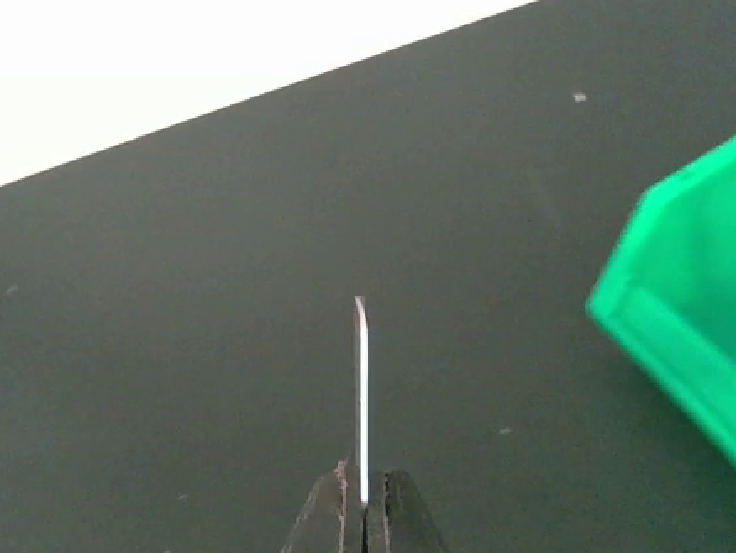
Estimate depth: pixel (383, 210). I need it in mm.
465 millimeters
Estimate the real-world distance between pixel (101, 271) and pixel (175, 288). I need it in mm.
101 millimeters
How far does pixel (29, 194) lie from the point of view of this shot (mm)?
718 millimeters
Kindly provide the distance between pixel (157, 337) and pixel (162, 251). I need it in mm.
95 millimeters
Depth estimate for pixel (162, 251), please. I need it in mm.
543 millimeters
